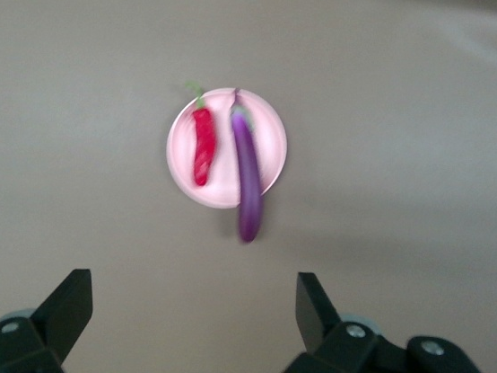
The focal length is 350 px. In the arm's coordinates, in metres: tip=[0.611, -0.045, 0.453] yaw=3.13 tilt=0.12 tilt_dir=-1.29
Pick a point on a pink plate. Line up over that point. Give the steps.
Pink plate: at (220, 193)
Going straight down, the gripper lands at: (220, 205)
Gap right in the image ≈ 0.000 m
Gap up in the image ≈ 0.019 m
Image right, in the arm's axes = (cos(yaw), sin(yaw)) = (cos(3.13), sin(3.13)) = (-1.000, 0.012)
Image up, in the arm's axes = (-sin(yaw), cos(yaw)) = (-0.012, -1.000)
Move = gap right × image right + gap up × image up = 0.000 × (-1.000, 0.012) + 0.019 × (-0.012, -1.000) = (0.000, -0.019) m
Target = tip + move = (0.611, -0.045) + (0.000, -0.019) = (0.611, -0.064) m
Distance to move = √(0.000² + (-0.019)²) = 0.019 m
Lined up before the move (within 0.02 m)? 0.019 < 0.02, so yes
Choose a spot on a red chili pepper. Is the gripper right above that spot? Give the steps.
Red chili pepper: at (206, 141)
Going straight down, the gripper lands at: (220, 205)
Gap right in the image ≈ -0.020 m
Gap up in the image ≈ 0.108 m
Image right, in the arm's axes = (cos(yaw), sin(yaw)) = (cos(3.13), sin(3.13)) = (-1.000, 0.012)
Image up, in the arm's axes = (-sin(yaw), cos(yaw)) = (-0.012, -1.000)
Move = gap right × image right + gap up × image up = -0.020 × (-1.000, 0.012) + 0.108 × (-0.012, -1.000) = (0.019, -0.108) m
Target = tip + move = (0.611, -0.045) + (0.019, -0.108) = (0.630, -0.153) m
Distance to move = √(0.019² + (-0.108)²) = 0.110 m
Lined up (within 0.02 m)? 0.110 ≥ 0.02, so no
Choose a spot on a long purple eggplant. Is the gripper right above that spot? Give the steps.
Long purple eggplant: at (250, 180)
Going straight down, the gripper lands at: (220, 205)
Gap right in the image ≈ 0.049 m
Gap up in the image ≈ 0.044 m
Image right, in the arm's axes = (cos(yaw), sin(yaw)) = (cos(3.13), sin(3.13)) = (-1.000, 0.012)
Image up, in the arm's axes = (-sin(yaw), cos(yaw)) = (-0.012, -1.000)
Move = gap right × image right + gap up × image up = 0.049 × (-1.000, 0.012) + 0.044 × (-0.012, -1.000) = (-0.050, -0.043) m
Target = tip + move = (0.611, -0.045) + (-0.050, -0.043) = (0.561, -0.088) m
Distance to move = √((-0.050)² + (-0.043)²) = 0.066 m
Lined up (within 0.02 m)? 0.066 ≥ 0.02, so no
